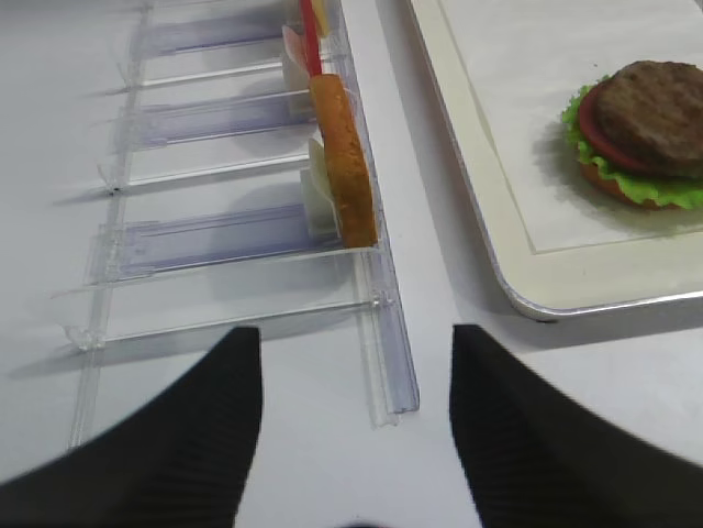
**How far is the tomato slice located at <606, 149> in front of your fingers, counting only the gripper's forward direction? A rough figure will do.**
The tomato slice located at <606, 149> is 22 centimetres ahead.

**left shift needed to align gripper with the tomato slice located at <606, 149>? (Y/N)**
N

